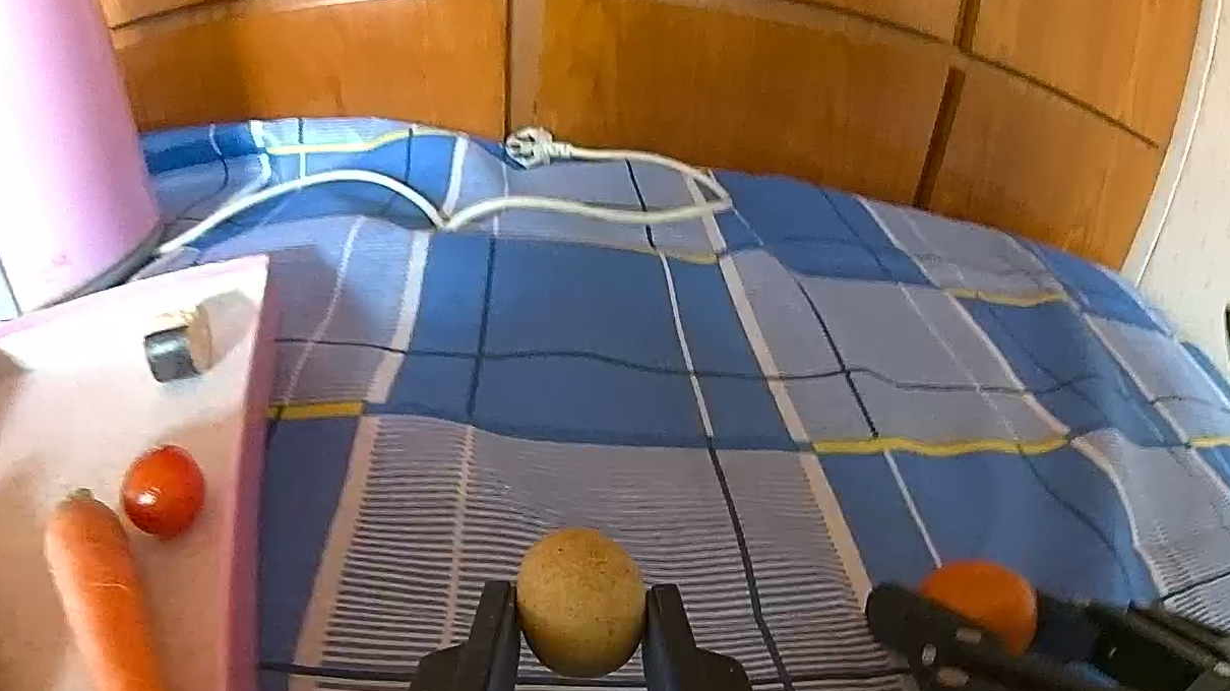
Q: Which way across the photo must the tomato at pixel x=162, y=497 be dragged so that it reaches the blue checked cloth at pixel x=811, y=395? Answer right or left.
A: right
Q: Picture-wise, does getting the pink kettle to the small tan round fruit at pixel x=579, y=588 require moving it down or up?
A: down
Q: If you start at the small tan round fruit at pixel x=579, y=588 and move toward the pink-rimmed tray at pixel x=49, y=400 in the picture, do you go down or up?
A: up
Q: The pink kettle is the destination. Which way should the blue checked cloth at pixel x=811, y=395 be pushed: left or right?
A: left
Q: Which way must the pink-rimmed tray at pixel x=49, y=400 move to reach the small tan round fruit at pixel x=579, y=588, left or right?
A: right
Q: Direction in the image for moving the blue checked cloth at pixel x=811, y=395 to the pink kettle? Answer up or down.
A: up
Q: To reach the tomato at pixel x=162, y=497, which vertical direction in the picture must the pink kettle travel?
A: down
